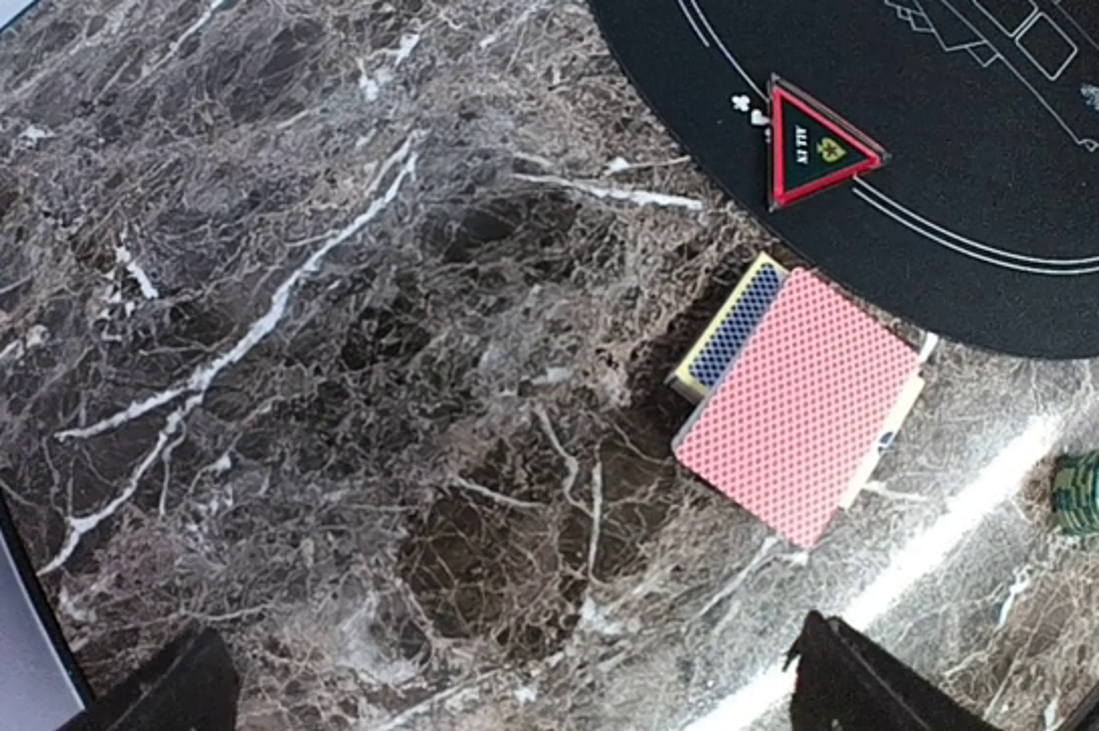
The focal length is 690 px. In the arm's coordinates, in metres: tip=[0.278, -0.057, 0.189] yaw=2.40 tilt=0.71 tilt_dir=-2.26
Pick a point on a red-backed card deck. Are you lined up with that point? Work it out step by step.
Red-backed card deck: pixel (778, 439)
Where the gripper would land if it went straight down: (536, 567)
Error right in the image ≈ 0.090 m
Error up in the image ≈ 0.043 m
Image right, in the arm's axes = (cos(yaw), sin(yaw)) = (cos(2.40), sin(2.40)) = (-0.737, 0.675)
Image up, in the arm's axes = (-sin(yaw), cos(yaw)) = (-0.675, -0.737)
Move = error right × image right + error up × image up = 0.090 × (-0.737, 0.675) + 0.043 × (-0.675, -0.737) = (-0.095, 0.029) m
Goal = tip + move = (0.278, -0.057) + (-0.095, 0.029) = (0.183, -0.028) m
Length of the move = √((-0.095)² + 0.029²) = 0.099 m
Lined up (within 0.02 m)? 0.099 ≥ 0.02, so no
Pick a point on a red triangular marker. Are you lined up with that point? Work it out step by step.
Red triangular marker: pixel (819, 150)
Where the gripper would land if it went straight down: (536, 567)
Error right in the image ≈ 0.138 m
Error up in the image ≈ 0.175 m
Image right, in the arm's axes = (cos(yaw), sin(yaw)) = (cos(2.40), sin(2.40)) = (-0.737, 0.675)
Image up, in the arm's axes = (-sin(yaw), cos(yaw)) = (-0.675, -0.737)
Move = error right × image right + error up × image up = 0.138 × (-0.737, 0.675) + 0.175 × (-0.675, -0.737) = (-0.220, -0.036) m
Goal = tip + move = (0.278, -0.057) + (-0.220, -0.036) = (0.058, -0.093) m
Length of the move = √((-0.220)² + (-0.036)²) = 0.223 m
Lined up (within 0.02 m)? 0.223 ≥ 0.02, so no
